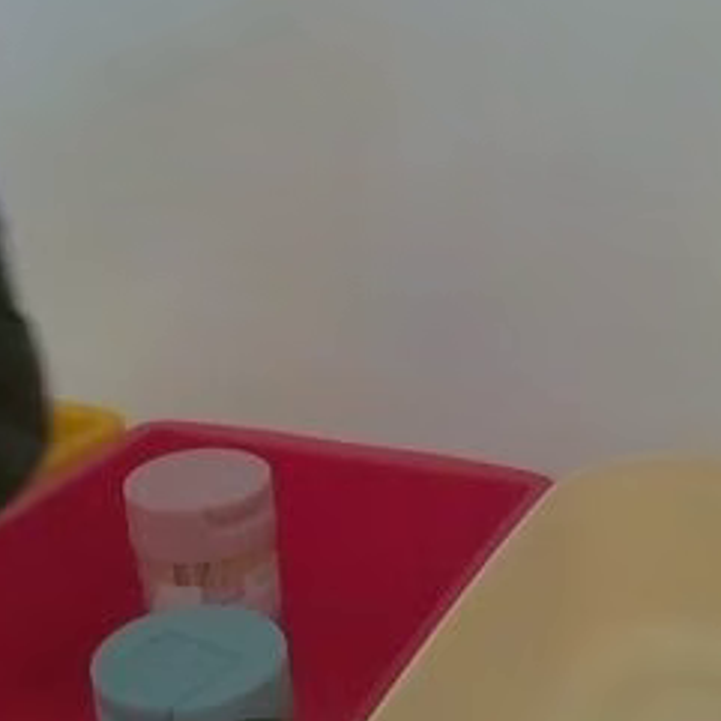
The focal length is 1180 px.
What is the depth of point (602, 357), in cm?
51.1
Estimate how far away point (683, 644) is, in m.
0.45
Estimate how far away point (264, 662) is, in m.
0.30
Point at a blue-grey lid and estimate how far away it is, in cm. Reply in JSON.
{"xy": [189, 671], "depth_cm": 29.4}
